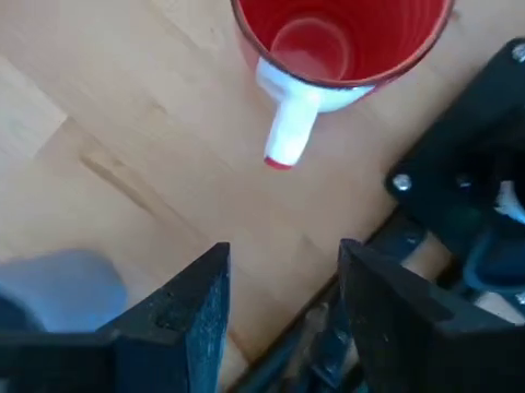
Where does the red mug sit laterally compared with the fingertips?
39mm right, roughly.
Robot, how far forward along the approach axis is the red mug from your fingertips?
153mm in the pointing direction.
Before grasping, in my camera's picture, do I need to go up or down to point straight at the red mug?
It has to go up to point at the red mug.
